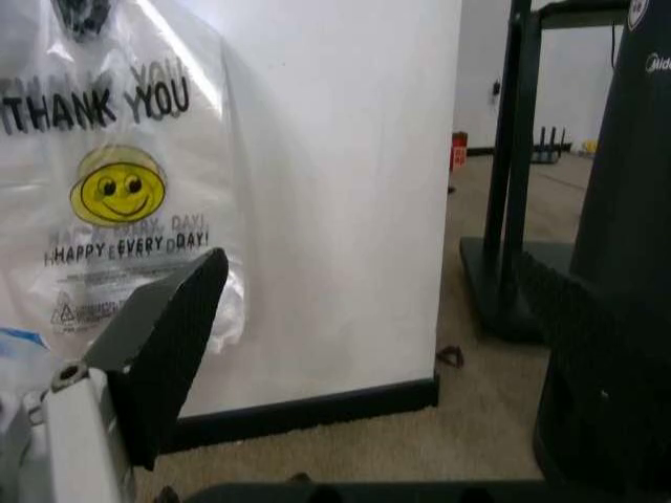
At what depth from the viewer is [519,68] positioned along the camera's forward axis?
0.829 meters

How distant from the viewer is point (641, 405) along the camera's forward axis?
2.83 inches

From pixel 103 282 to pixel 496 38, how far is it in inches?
113.93

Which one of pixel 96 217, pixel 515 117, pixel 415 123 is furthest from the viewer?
pixel 515 117

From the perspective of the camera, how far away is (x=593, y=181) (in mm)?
466

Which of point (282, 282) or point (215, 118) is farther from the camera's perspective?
point (282, 282)

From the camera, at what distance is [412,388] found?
2.184 ft

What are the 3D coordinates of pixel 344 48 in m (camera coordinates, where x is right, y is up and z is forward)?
(0.016, 0.222, 0.487)

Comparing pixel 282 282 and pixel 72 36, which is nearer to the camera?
pixel 72 36

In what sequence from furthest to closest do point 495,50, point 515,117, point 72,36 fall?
point 495,50, point 515,117, point 72,36

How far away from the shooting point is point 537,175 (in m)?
2.271

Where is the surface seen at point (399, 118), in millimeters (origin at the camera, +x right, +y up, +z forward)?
(104, 158, 527)

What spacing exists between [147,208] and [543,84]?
292.1 centimetres

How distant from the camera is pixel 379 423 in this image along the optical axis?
2.145ft

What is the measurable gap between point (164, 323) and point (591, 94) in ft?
11.086

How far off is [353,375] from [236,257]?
0.302 m

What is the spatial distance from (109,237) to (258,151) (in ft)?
0.725

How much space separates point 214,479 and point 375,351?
323mm

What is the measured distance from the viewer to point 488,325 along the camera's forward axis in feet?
2.742

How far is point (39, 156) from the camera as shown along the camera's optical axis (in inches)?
16.87

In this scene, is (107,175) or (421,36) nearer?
(107,175)

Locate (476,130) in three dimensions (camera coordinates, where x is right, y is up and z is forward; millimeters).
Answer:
(1136, 737, 2680)

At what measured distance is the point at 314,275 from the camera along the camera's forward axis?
570 millimetres
